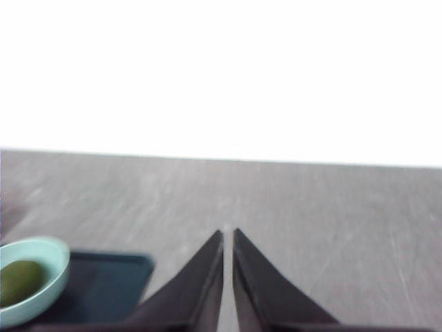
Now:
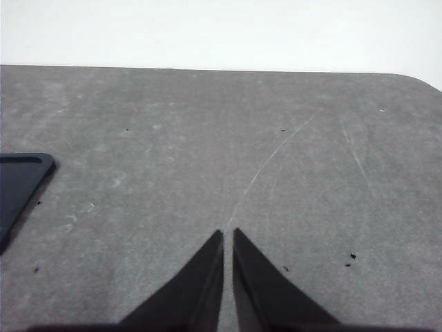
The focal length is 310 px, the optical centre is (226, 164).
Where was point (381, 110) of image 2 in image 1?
[432, 217]
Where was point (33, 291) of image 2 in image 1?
out of view
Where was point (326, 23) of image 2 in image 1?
[380, 126]
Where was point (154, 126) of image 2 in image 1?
[224, 227]
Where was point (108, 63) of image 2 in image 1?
[187, 153]
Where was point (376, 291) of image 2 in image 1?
out of view
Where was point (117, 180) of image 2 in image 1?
hidden
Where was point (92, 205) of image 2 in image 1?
hidden
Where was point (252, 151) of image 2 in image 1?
[306, 262]
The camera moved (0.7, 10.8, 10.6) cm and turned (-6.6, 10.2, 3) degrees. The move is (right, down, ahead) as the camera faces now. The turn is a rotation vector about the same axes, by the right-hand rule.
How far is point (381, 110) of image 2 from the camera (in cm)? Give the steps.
Match in image 1: (432, 217)
Lens distortion: small
Without the rotation = (432, 217) rotated by (6.6, -10.2, -3) degrees = (360, 169)
Shift in y = 169 - 110 = 59 px
Pixels from centre = 169 - 164 = 5 px
Depth = (focal length * move down - pixels from centre * move ahead) / shift = (310 * 10.8 - 5 * 10.6) / 59 = (3348 - 53) / 59 = 3295 / 59 = 55.8 cm
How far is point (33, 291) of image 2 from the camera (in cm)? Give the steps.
Match in image 1: out of view, so can't triangulate
Estimated depth: about 23.0 cm
